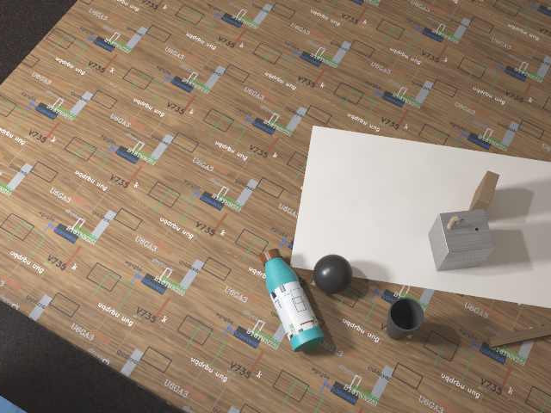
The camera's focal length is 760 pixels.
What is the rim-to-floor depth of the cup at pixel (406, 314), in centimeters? 6.8 centimetres
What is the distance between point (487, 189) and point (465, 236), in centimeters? 8.7 centimetres
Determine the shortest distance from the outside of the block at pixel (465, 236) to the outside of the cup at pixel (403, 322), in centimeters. 8.7 centimetres
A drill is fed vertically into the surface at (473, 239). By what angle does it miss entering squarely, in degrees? 0°
